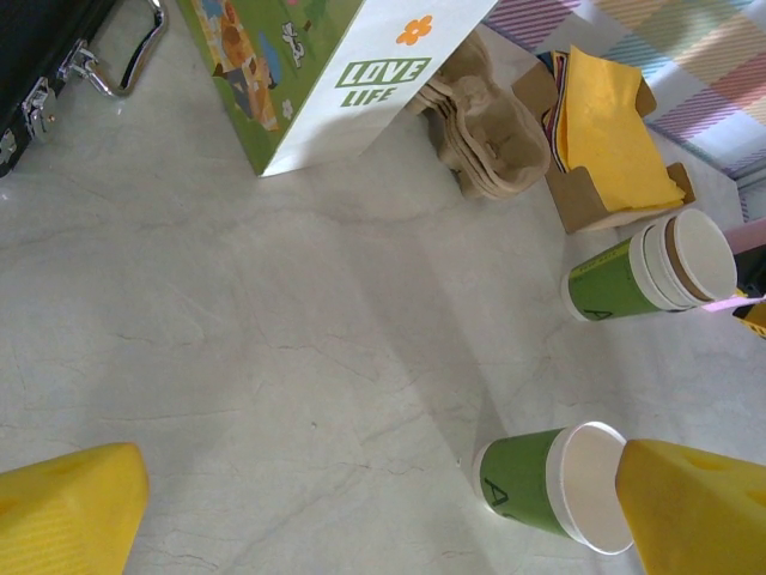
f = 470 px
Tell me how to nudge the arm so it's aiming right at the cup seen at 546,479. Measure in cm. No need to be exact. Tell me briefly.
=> It needs 12 centimetres right and 19 centimetres down.
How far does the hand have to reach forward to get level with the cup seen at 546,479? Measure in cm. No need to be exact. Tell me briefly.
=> About 16 centimetres.
